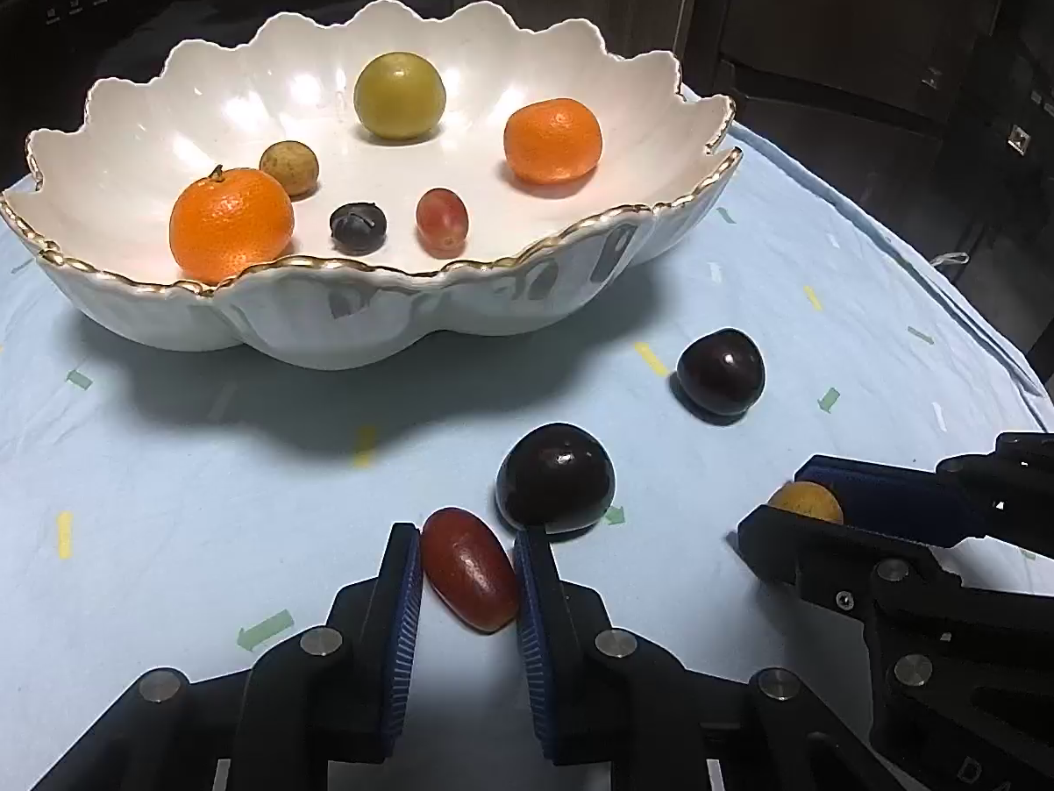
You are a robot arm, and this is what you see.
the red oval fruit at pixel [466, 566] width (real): 1.8 centimeters.
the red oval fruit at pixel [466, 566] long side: 2.9 centimeters.
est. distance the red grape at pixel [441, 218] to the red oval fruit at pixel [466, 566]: 12.2 centimeters.
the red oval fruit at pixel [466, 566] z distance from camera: 11.1 centimeters.
